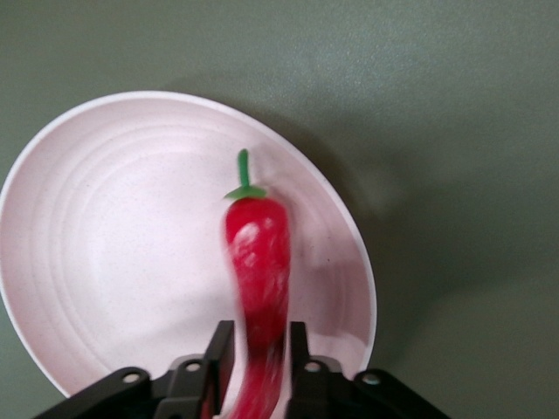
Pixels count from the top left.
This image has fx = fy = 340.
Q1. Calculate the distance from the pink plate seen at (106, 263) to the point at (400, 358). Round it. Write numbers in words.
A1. seventeen centimetres

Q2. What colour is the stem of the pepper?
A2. The stem is green.

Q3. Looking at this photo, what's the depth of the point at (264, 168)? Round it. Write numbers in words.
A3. fifteen centimetres

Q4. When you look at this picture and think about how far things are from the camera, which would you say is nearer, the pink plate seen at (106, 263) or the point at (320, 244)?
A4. the point at (320, 244)

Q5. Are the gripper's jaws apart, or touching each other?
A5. The jaws are apart, with the pepper between them.

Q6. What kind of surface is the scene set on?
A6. It is set on a plain, smooth, grey-green surface.

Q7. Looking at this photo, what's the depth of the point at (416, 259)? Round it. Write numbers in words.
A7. sixteen centimetres

